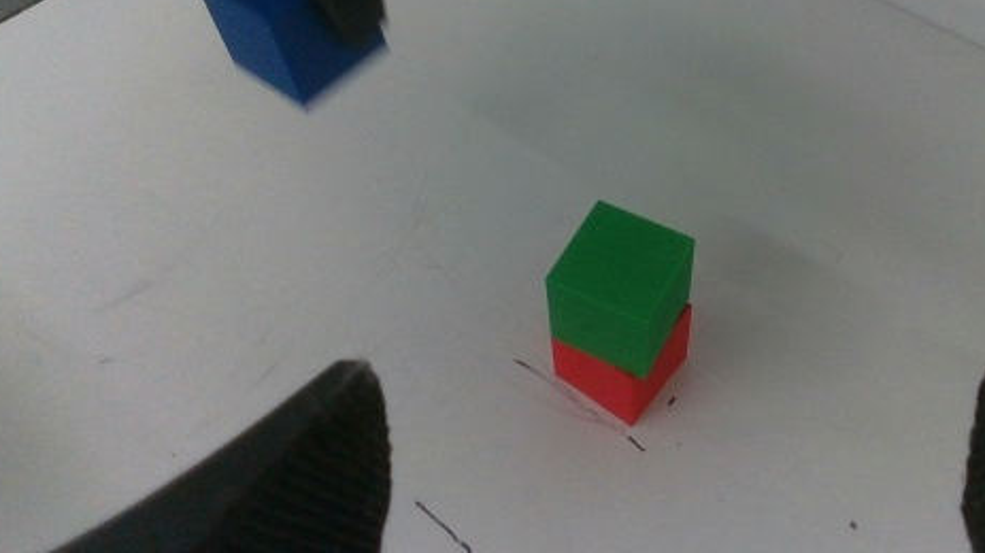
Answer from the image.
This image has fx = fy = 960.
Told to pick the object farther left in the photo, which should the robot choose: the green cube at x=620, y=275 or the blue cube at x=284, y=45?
The blue cube
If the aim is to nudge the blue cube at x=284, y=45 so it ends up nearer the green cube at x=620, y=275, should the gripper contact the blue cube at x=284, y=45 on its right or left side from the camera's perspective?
Left
